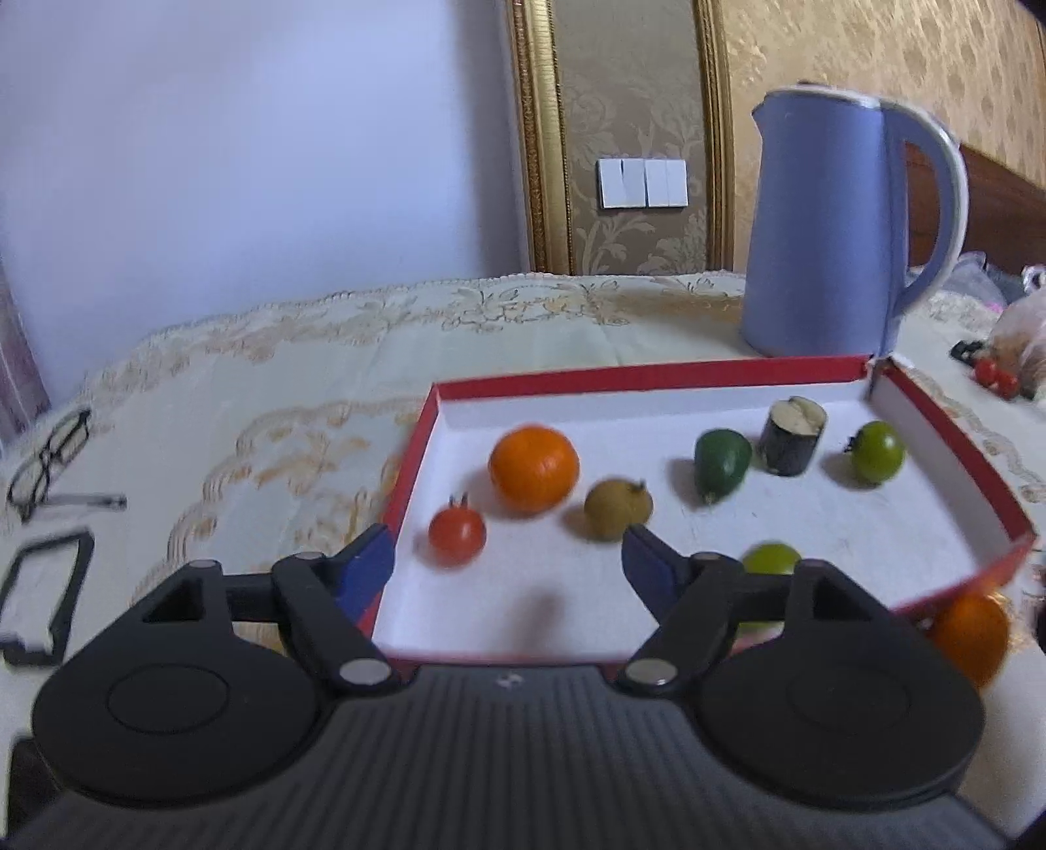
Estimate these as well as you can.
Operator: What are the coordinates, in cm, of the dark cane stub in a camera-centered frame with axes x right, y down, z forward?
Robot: (14.8, 1.2, 22.5)
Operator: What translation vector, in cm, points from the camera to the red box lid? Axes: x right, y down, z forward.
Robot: (8.9, -2.3, 29.1)
